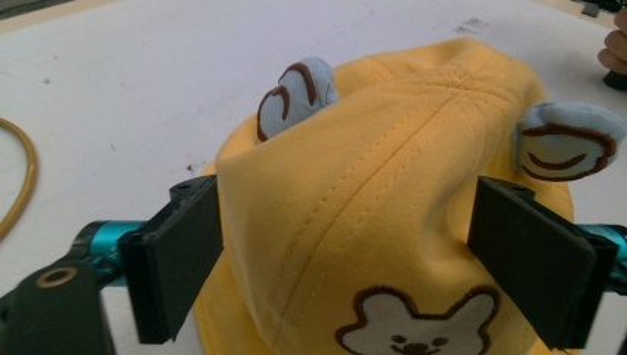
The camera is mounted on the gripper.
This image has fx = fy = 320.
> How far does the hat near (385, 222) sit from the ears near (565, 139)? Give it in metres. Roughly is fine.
0.08m
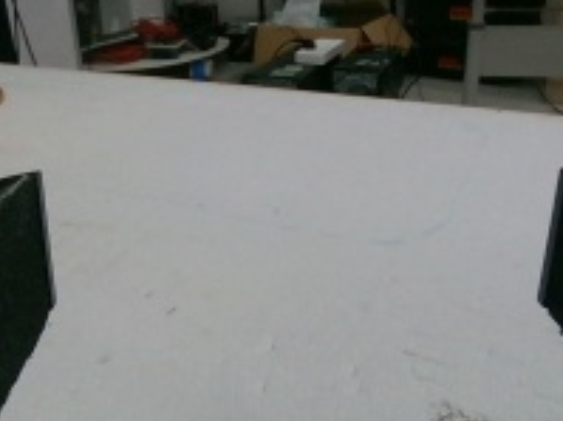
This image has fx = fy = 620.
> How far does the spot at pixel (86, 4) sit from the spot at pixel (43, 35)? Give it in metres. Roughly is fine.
0.78m
